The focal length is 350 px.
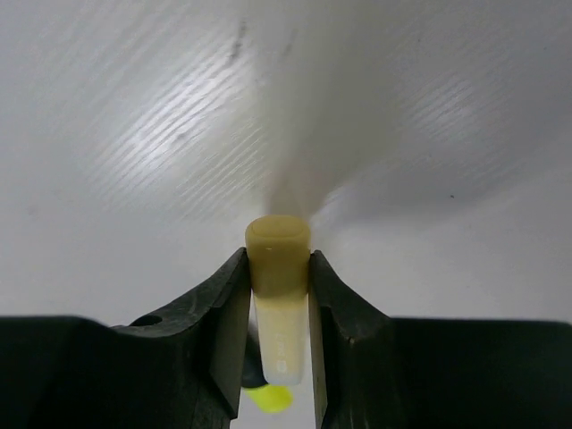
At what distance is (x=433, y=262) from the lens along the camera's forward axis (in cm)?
16.7

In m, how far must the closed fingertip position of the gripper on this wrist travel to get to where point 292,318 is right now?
0.028

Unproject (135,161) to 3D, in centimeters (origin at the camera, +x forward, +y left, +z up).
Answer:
(13.9, 6.3, 2.0)

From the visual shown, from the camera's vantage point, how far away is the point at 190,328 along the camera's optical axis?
6.7cm

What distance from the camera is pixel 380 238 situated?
0.522 ft

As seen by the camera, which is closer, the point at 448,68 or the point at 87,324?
the point at 87,324

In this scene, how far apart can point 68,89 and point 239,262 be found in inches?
3.38

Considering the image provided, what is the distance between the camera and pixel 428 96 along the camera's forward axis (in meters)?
0.120

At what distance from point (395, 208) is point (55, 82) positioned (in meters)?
0.137

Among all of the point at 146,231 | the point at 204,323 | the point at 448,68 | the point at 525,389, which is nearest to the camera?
the point at 525,389

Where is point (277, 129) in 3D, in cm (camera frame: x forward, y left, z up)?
(12.9, 0.6, 3.1)

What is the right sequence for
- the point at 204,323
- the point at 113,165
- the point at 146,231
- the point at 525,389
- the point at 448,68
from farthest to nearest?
the point at 146,231 → the point at 113,165 → the point at 448,68 → the point at 204,323 → the point at 525,389

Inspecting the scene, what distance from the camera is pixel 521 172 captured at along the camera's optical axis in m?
0.137

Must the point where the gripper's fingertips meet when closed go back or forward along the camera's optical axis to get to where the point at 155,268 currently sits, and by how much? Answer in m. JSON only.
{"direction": "forward", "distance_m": 0.027}

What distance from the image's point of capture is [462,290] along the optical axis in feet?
0.586

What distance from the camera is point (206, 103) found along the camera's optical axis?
0.408 feet

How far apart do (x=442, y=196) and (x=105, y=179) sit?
5.52 inches

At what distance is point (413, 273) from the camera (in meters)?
0.172

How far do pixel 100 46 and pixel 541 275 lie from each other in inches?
8.34

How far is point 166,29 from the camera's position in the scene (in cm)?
11.0

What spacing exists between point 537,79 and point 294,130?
84 millimetres

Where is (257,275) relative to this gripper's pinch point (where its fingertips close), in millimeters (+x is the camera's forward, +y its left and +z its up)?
(-12, 8, -6)

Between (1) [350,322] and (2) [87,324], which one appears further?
(1) [350,322]

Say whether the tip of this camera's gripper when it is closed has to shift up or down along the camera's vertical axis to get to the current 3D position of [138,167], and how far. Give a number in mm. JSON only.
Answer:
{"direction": "up", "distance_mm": 37}

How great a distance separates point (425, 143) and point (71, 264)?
0.176m

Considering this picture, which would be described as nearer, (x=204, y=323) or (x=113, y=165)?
(x=204, y=323)

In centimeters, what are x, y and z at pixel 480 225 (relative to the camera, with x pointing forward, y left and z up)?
(15.3, -8.2, -0.6)
